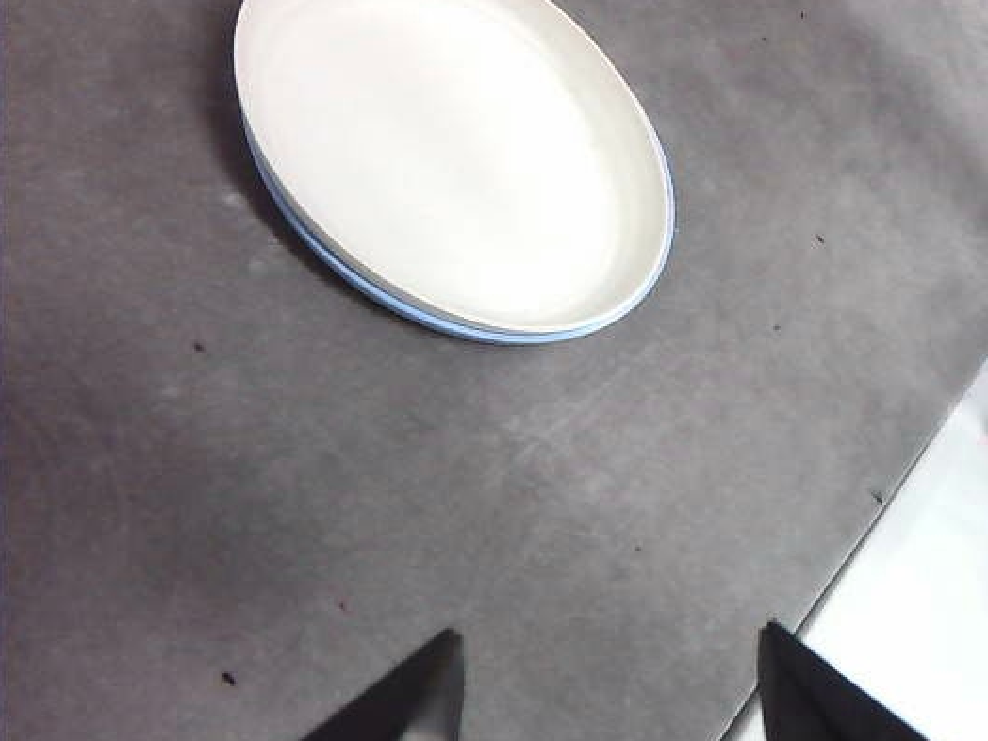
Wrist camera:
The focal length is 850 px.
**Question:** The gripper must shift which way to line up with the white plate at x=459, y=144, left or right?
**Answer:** left

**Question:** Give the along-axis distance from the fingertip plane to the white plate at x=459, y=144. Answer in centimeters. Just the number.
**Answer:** 32.8

